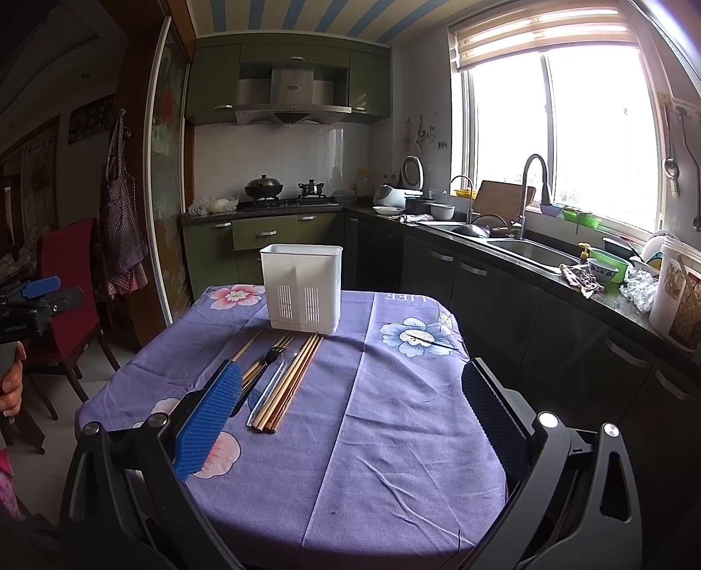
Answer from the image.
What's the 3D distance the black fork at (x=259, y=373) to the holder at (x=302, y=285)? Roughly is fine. The distance separating the black fork at (x=259, y=373) and the holder at (x=302, y=285) is roughly 172 millimeters.
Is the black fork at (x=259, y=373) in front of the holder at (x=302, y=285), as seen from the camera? Yes.
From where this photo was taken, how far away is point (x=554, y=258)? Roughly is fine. The z-distance from the camera to point (x=554, y=258) is 918 millimeters.
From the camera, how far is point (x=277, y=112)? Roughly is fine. Measured from the camera, point (x=277, y=112) is 1785 millimeters away.
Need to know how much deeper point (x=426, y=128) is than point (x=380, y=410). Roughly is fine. Compared with point (x=380, y=410), point (x=426, y=128) is farther from the lens by 1447 millimeters.
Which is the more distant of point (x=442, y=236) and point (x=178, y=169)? Of point (x=442, y=236) and point (x=178, y=169), the one farther from the camera is point (x=178, y=169).
